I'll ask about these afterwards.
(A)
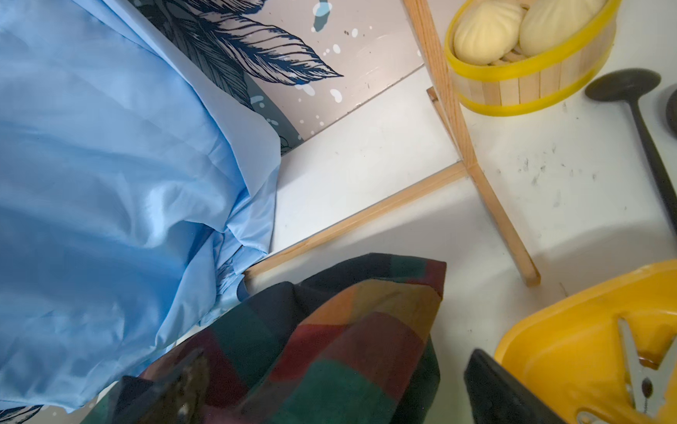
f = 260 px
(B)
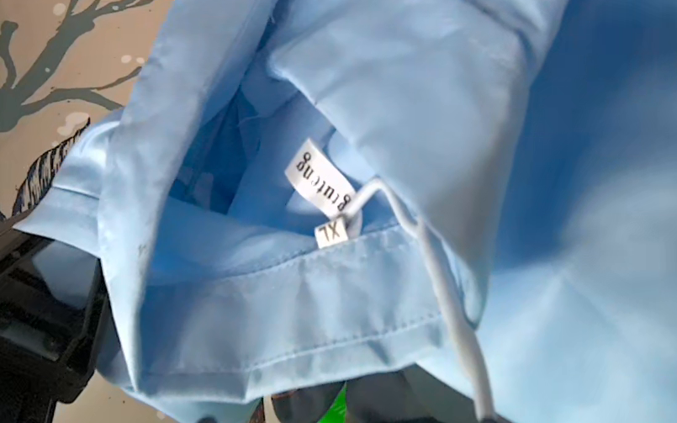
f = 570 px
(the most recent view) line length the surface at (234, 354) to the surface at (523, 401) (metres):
0.081
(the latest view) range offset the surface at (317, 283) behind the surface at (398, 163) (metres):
0.042
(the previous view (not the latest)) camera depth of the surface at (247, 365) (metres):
0.189
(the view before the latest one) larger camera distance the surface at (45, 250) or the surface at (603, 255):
surface at (45, 250)
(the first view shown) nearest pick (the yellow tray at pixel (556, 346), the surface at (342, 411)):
surface at (342, 411)
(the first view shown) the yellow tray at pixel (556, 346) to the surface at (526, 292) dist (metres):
0.044
